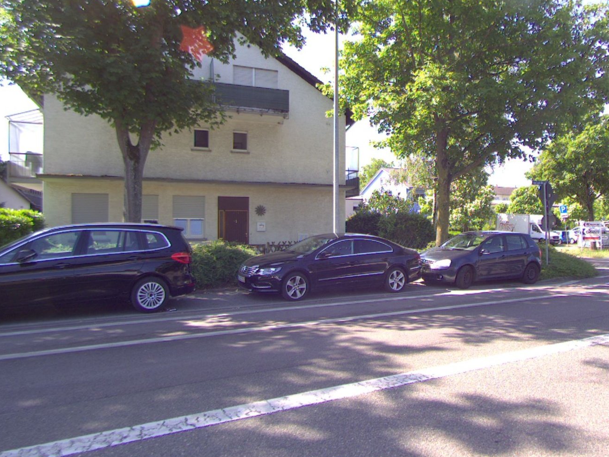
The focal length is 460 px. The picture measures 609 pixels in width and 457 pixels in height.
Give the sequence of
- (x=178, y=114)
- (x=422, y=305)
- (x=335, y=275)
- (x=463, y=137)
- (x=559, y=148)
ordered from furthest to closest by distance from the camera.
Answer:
(x=559, y=148)
(x=463, y=137)
(x=178, y=114)
(x=335, y=275)
(x=422, y=305)

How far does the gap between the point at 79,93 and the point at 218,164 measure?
9362 millimetres

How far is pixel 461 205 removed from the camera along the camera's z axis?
4574cm

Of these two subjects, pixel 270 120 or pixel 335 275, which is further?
pixel 270 120

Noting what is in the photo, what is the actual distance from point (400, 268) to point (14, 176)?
1536 cm

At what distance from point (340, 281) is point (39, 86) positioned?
25.1ft

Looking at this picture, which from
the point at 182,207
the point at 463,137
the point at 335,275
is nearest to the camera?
the point at 335,275

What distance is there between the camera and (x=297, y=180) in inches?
767

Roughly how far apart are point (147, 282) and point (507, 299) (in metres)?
7.11

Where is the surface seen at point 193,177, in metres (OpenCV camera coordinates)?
(-4.26, -1.89, 18.22)

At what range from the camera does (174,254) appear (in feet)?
29.8

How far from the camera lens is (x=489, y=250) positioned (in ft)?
40.8

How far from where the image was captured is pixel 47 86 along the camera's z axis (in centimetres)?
1016

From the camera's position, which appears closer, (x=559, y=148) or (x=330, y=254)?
(x=330, y=254)

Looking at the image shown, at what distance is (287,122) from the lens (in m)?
20.5

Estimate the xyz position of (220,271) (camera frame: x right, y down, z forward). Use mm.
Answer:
(-2093, 1045, 11834)

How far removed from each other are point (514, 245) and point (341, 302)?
639cm

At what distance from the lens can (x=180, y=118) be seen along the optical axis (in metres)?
11.5

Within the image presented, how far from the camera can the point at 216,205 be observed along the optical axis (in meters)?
19.7

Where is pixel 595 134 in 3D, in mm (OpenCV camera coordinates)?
(18509, -5753, 27671)

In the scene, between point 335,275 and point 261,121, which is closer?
point 335,275

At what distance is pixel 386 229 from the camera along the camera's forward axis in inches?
771

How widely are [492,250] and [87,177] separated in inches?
566
